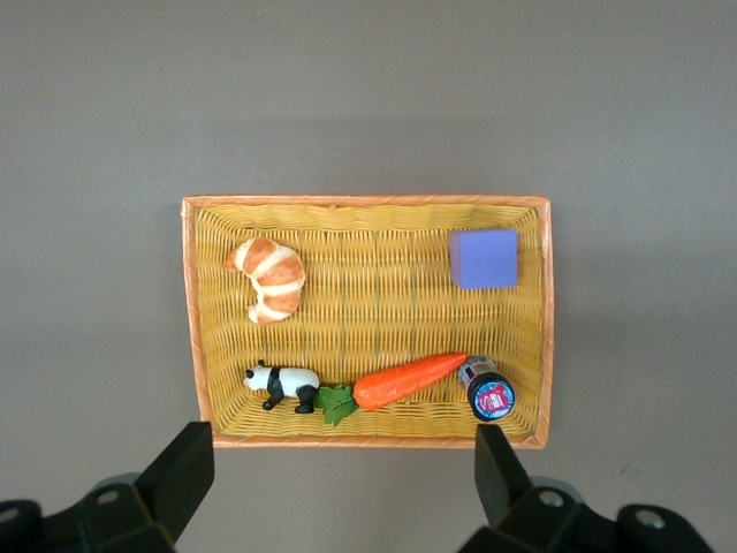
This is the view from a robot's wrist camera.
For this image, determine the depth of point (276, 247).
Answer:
500 millimeters
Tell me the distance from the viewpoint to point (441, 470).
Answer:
576 millimeters
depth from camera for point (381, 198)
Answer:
470 millimeters
